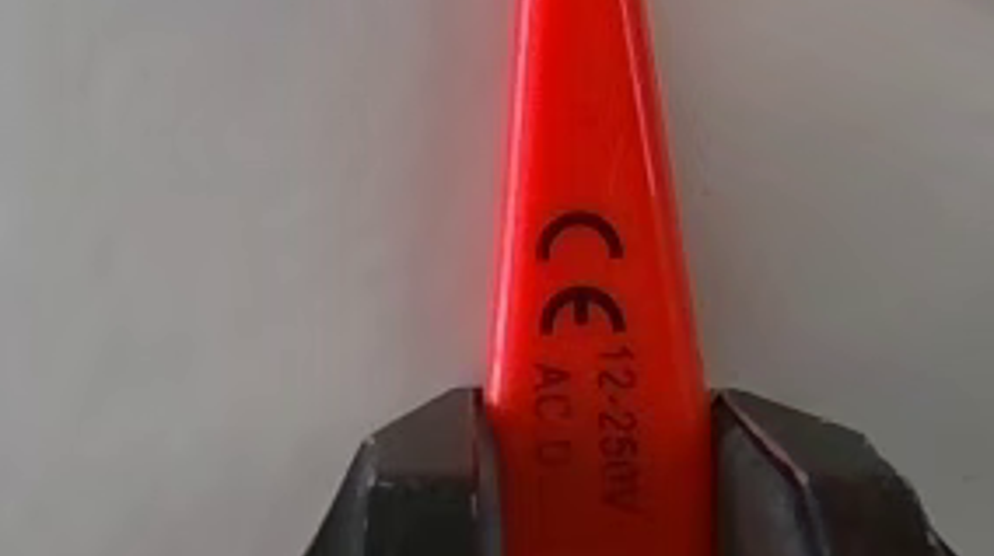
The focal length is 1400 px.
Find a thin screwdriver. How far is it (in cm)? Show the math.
Pixel: (600, 414)
Edges: (493, 349), (693, 344)
Apparent size = sqrt((693 - 493)^2 + (349 - 344)^2) = 200 px
Physical size: about 1.3 cm
Distance = focal length * physical size / apparent size = 1400 * 1.3 / 200 = 9.1 cm
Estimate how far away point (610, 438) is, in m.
0.093
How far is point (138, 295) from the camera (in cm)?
10.3
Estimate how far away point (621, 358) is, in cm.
9.3
